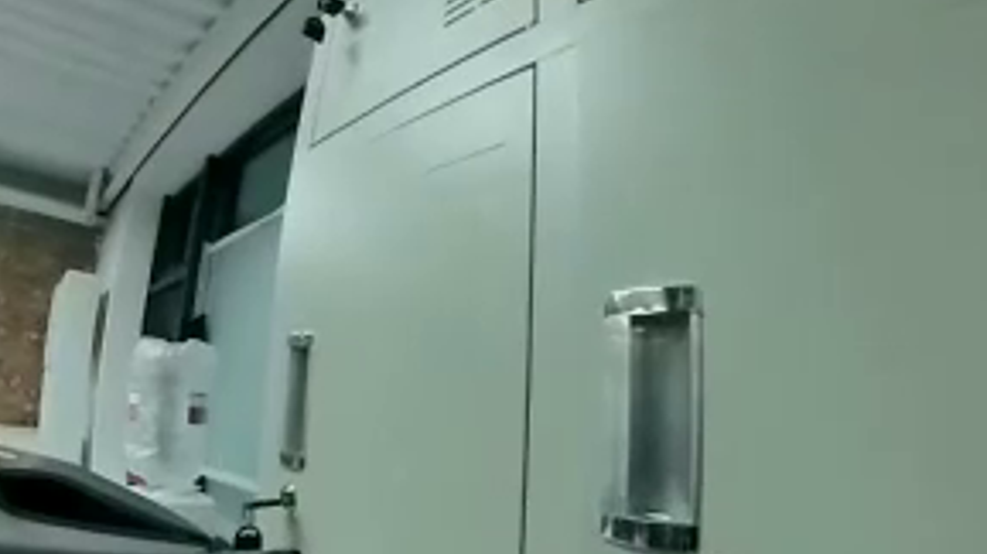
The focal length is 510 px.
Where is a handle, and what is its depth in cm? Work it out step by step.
Location: (654, 415)
Endpoints: (652, 288), (652, 548)
Apparent size = 548 - 288 = 260 px
Actual size ≈ 10.9 cm
Depth = focal length * actual size / apparent size = 510 * 10.9 / 260 = 21.4 cm
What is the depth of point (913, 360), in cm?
14.7
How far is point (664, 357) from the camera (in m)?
0.208
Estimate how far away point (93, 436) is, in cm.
290.1
